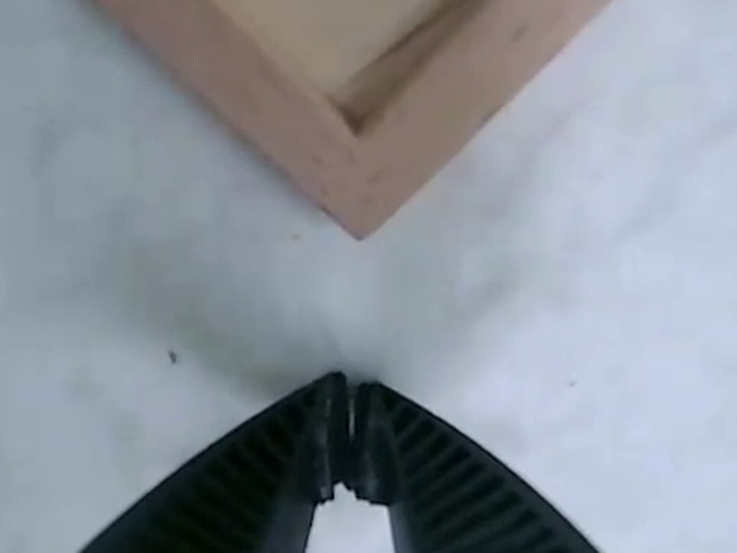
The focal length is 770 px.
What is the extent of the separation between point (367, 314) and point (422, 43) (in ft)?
0.12

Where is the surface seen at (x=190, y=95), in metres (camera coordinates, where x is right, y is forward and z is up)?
(-0.023, 0.101, 0.023)

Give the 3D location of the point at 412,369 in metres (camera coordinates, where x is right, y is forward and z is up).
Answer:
(0.006, 0.114, -0.014)

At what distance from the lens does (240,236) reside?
0.353 ft

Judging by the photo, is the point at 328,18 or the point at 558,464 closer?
the point at 328,18

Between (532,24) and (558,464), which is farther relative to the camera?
(558,464)

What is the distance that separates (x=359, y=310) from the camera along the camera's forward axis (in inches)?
4.38

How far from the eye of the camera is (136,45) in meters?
0.10

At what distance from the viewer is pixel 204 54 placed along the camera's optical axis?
9.0cm

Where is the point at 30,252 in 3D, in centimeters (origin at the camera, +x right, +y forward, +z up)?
(-4.7, 10.9, 0.3)

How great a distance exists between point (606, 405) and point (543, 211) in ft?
0.11

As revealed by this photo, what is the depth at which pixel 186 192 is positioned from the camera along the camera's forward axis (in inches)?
4.15

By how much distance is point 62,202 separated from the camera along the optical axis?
106 mm

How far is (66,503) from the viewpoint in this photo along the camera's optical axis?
0.413 feet

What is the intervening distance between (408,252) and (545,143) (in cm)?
2.3

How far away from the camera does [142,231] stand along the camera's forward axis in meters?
0.11

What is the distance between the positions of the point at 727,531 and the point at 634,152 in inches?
2.58

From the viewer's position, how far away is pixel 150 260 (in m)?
0.11

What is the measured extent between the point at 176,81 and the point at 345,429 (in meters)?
0.05

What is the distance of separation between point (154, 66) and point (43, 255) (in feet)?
0.10
